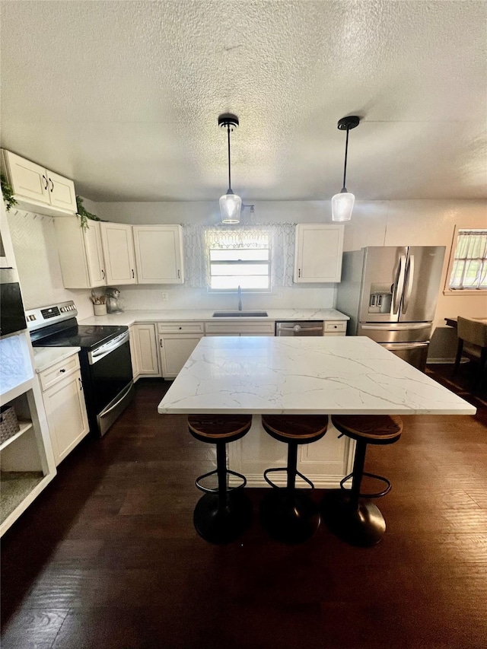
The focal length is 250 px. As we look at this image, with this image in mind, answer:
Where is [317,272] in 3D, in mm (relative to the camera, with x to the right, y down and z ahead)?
(1036, -733, 3441)

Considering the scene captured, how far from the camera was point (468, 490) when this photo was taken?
5.76ft

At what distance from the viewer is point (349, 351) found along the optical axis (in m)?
1.87

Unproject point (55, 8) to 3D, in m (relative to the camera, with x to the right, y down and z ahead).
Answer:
(-0.64, -1.07, 0.83)

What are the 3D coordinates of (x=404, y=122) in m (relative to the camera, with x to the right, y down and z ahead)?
(1.00, -1.26, 1.53)

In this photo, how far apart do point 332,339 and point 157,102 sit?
2021mm

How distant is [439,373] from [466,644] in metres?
3.24

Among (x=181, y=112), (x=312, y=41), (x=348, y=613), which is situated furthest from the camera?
(x=181, y=112)

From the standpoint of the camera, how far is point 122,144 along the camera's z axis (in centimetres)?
178

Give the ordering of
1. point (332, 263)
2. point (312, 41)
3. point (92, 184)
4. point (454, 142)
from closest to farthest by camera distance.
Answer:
1. point (312, 41)
2. point (454, 142)
3. point (92, 184)
4. point (332, 263)

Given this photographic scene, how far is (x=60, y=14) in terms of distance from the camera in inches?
33.5

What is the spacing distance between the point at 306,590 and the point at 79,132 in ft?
9.72

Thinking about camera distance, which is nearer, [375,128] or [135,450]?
[375,128]

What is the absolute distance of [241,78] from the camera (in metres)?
1.15

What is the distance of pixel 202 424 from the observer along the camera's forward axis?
1365mm

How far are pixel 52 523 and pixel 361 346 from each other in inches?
96.8

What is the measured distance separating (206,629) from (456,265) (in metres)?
4.88

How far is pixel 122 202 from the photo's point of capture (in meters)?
3.50

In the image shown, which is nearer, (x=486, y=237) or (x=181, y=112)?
(x=181, y=112)

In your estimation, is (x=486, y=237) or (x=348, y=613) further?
(x=486, y=237)

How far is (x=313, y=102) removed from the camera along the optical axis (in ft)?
4.35

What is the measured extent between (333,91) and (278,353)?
1527mm

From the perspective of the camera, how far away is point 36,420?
5.53 ft
